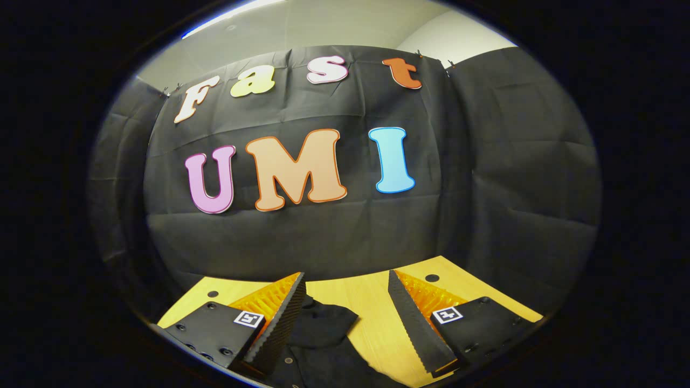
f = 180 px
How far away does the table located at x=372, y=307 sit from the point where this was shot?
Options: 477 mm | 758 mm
477 mm
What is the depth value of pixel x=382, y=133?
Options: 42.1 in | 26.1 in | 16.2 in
26.1 in
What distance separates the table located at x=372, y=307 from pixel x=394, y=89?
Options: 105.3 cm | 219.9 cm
105.3 cm
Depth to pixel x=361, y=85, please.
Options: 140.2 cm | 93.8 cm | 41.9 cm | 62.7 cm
62.7 cm
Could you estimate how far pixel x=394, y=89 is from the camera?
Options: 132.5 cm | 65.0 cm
65.0 cm
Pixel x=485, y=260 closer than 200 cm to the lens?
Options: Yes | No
Yes
